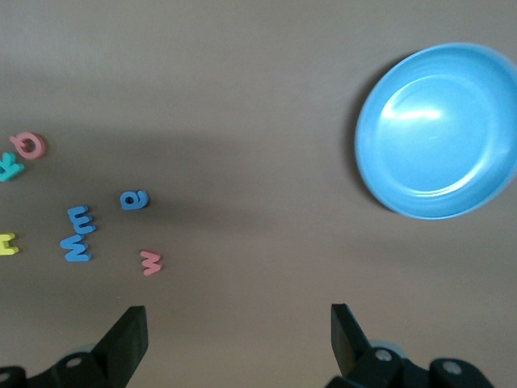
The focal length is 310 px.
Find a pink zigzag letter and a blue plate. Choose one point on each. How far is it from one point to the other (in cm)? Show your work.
Pink zigzag letter: pixel (153, 256), depth ≈ 41.9 cm
Blue plate: pixel (437, 132), depth ≈ 37.4 cm
Offset across the image ≈ 38.9 cm
Depth offset = 41.9 - 37.4 = 4.5 cm
Straight-line distance = √(offset across the image² + depth offset²) = √(38.9² + 4.5²) = 39.2 cm
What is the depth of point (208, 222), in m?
0.411
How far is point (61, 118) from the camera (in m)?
0.383
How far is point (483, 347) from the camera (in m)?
0.449
